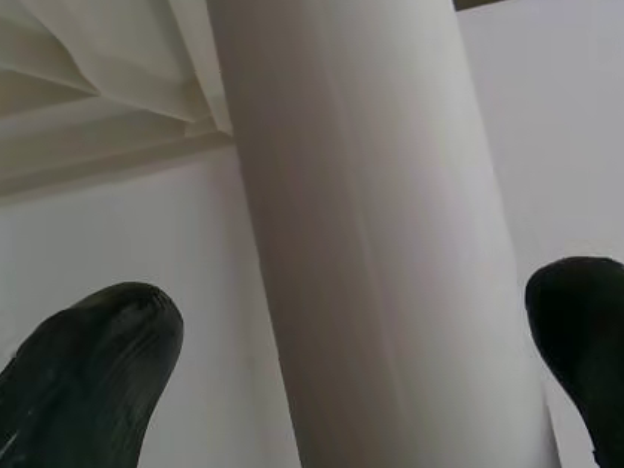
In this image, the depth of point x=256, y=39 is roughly 80 millimetres.
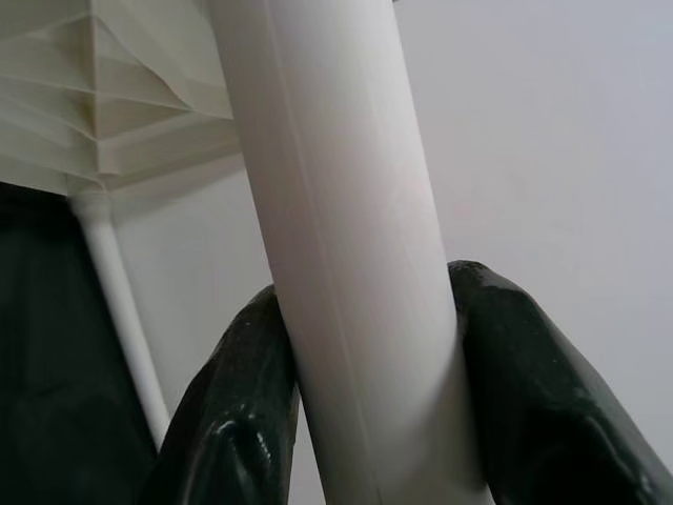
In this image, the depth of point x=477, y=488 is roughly 68 millimetres.
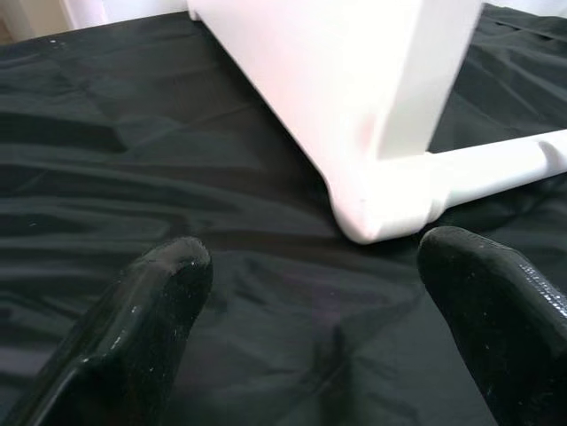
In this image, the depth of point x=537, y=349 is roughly 61 millimetres.
